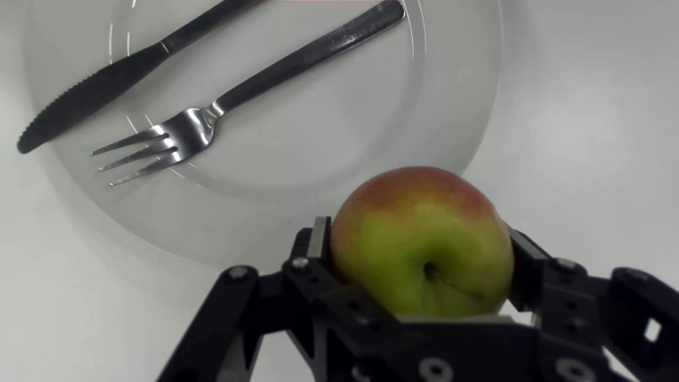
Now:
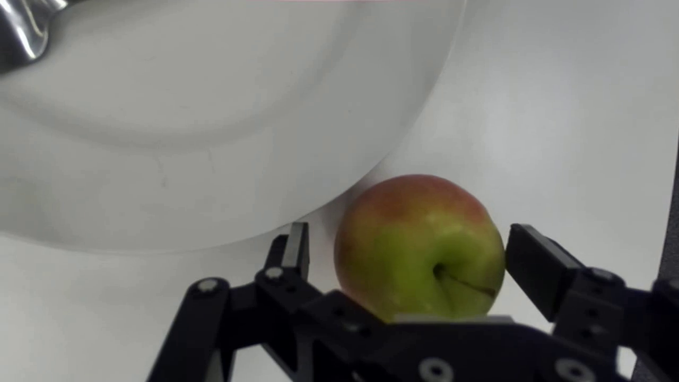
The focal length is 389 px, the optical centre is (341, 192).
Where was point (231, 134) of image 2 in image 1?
[337, 182]
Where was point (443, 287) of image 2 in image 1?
moved
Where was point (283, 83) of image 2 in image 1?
[372, 139]
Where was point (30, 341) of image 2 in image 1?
hidden
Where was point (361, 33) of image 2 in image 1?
[428, 93]
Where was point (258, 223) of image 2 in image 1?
hidden
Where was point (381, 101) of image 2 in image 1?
[451, 142]
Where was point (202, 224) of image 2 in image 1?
hidden
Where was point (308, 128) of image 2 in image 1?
[395, 170]
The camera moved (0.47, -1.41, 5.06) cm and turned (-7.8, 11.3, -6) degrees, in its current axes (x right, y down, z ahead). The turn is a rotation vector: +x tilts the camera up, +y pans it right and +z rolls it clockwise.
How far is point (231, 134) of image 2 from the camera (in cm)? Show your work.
Match in image 1: (337, 182)
Lens distortion: small
Without the rotation = (337, 182) rotated by (7.8, -11.3, 6) degrees = (263, 123)
Disparity in x = 263 − 231 = 32 px
Pixels from centre = 263 − 341 = -78 px
Depth = (focal length × move right − pixels from centre × move ahead) / disparity = (389 × 0.47 − (-78) × 5.06) / 32 = (182.83 − (-394.68)) / 32 = 577.51 / 32 = 18.0 cm
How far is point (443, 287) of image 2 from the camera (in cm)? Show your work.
Match in image 1: it moved, so can't triangulate
Depth ≈ 15.2 cm
